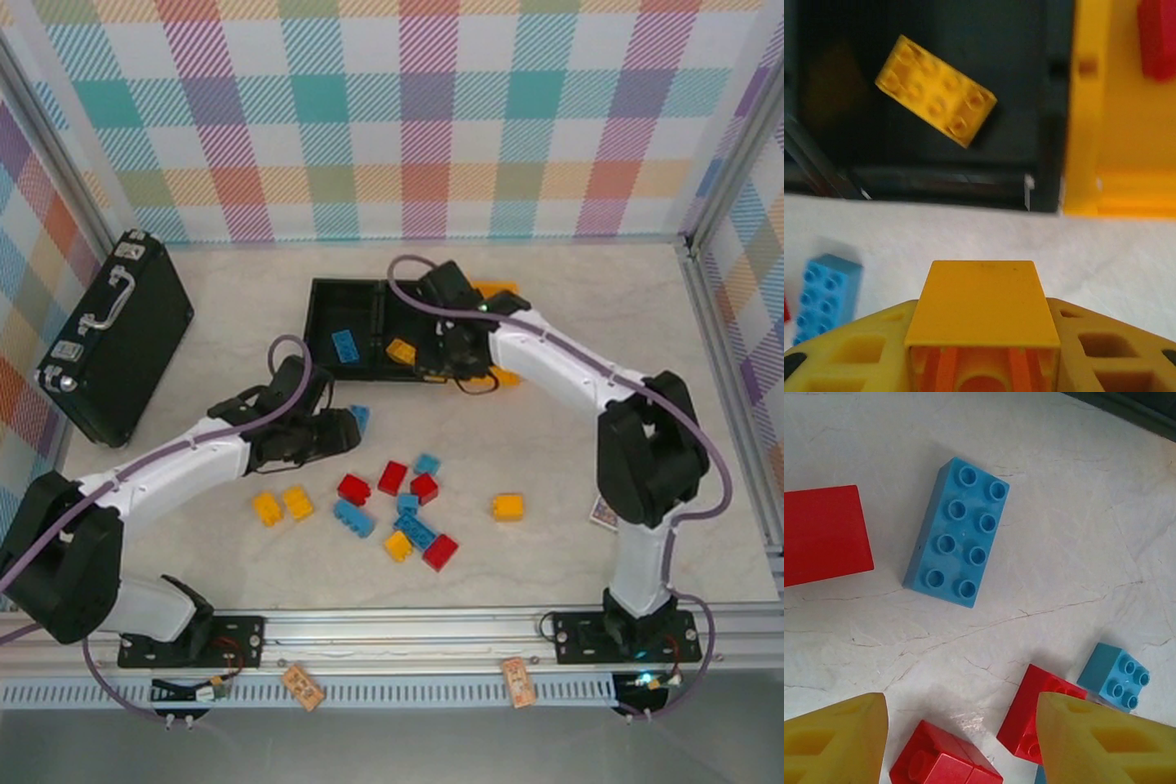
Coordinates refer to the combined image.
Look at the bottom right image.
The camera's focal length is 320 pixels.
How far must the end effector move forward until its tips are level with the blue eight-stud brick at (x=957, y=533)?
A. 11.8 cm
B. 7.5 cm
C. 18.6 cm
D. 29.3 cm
B
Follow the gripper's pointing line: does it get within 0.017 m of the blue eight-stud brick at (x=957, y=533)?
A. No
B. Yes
A
